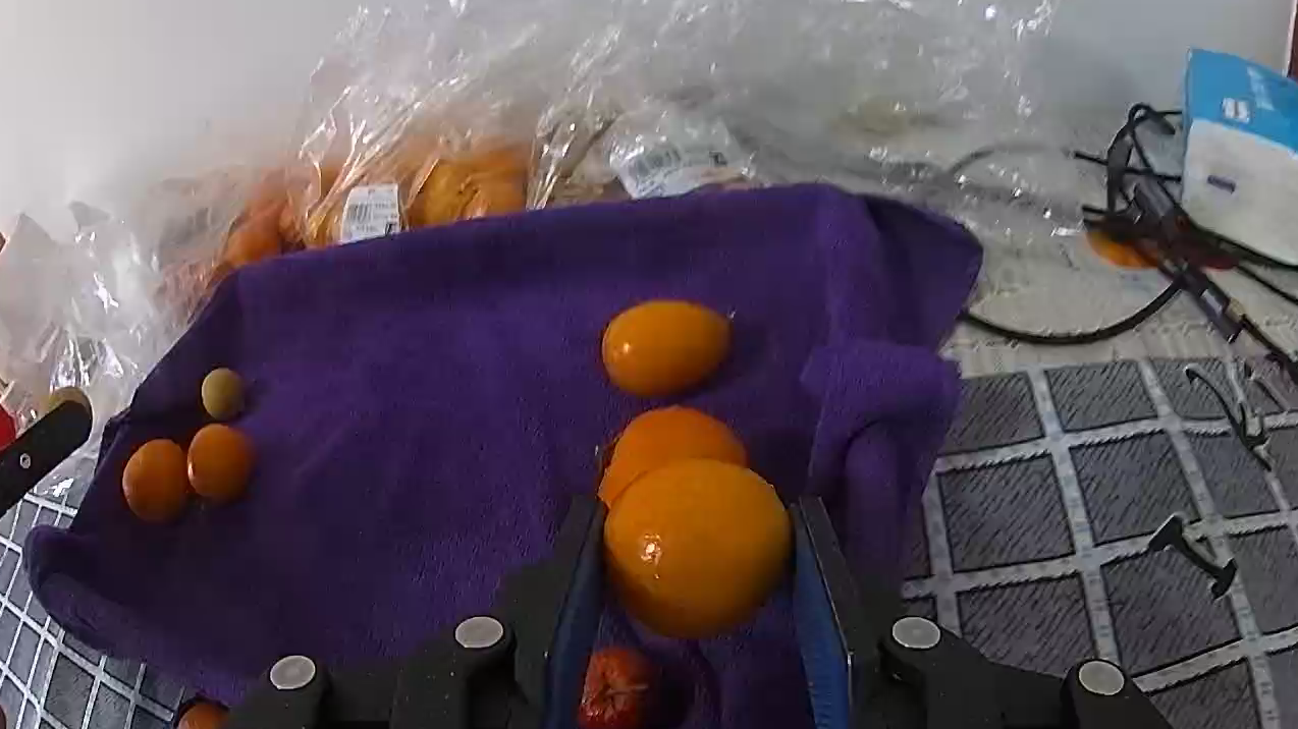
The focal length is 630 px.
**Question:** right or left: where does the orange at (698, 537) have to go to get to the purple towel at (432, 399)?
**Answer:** Left

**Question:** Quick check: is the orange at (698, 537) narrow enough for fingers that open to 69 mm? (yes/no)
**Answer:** Yes

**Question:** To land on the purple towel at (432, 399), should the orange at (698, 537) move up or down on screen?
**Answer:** Up

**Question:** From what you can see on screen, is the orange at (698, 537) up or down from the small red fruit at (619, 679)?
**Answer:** Up

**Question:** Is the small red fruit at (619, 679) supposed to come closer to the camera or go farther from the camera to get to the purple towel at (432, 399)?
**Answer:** Farther

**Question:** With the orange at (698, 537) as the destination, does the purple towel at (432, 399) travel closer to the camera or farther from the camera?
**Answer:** Closer

